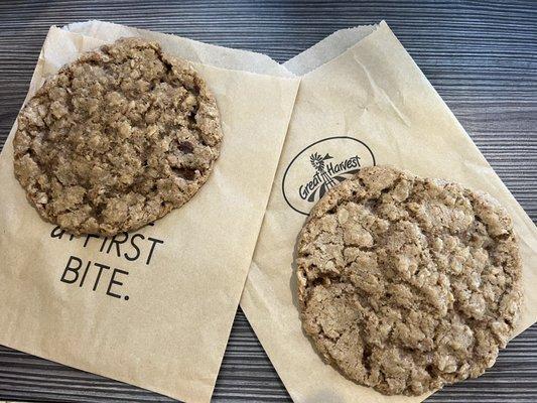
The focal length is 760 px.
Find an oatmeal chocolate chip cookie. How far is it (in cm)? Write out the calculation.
Position in the image: (407, 280)
Endpoints: (306, 224), (508, 339)
Span in pixels = sqrt((508 - 306)**2 + (339 - 224)**2) = 232 px
Real span ~ 12.0 cm
Distance = focal length * real span / span in pixels = 760 * 12.0 / 232 = 39.3 cm
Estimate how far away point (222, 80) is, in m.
0.44
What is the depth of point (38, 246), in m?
0.41
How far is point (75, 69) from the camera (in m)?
0.43
